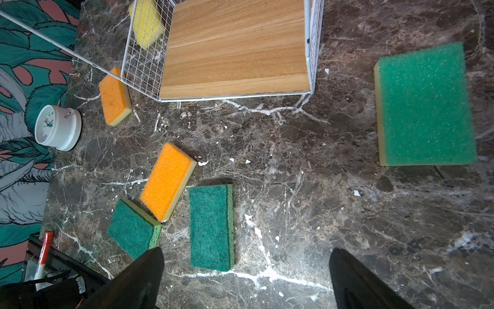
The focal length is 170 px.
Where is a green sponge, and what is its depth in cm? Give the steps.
Location: (425, 107)
Opposite edges: (414, 51), (429, 164)
Size in pixels = √((429 - 414)² + (164 - 51)²) = 114 px
True size ≈ 11.7 cm
Distance = focal length · true size / size in pixels = 170 · 11.7 / 114 = 17.4 cm
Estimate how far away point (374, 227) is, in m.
0.203
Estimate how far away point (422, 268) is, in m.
0.183
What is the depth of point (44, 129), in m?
0.475
